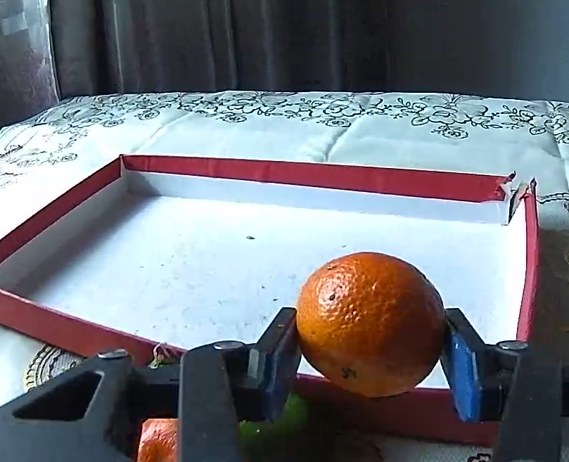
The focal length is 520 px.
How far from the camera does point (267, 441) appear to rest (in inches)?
7.23

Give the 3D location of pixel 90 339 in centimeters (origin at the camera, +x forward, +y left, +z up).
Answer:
(24.2, 9.6, -5.3)

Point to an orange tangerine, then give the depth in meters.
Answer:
(371, 324), 0.108 meters

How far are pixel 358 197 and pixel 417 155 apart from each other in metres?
0.115

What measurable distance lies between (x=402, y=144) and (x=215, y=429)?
16.54 inches

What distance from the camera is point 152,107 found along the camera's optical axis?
25.63 inches

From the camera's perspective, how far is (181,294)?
1.002ft

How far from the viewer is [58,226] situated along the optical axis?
36.0 cm

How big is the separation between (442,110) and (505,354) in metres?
0.489

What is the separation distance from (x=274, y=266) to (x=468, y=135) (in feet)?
0.859

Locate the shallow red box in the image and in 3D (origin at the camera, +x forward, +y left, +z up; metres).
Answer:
(45, 321), at (0.254, 0.126, -0.048)

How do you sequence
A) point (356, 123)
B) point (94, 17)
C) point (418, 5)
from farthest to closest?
1. point (418, 5)
2. point (94, 17)
3. point (356, 123)

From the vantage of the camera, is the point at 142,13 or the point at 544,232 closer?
the point at 544,232

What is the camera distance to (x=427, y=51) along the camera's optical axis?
118.9 centimetres

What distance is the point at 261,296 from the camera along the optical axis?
298mm

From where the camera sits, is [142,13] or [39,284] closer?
[39,284]

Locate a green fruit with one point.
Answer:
(270,429)

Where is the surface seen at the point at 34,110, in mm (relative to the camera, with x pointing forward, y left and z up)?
(807, 430, 192)

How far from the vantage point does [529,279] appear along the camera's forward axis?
0.760 feet

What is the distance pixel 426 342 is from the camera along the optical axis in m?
0.110
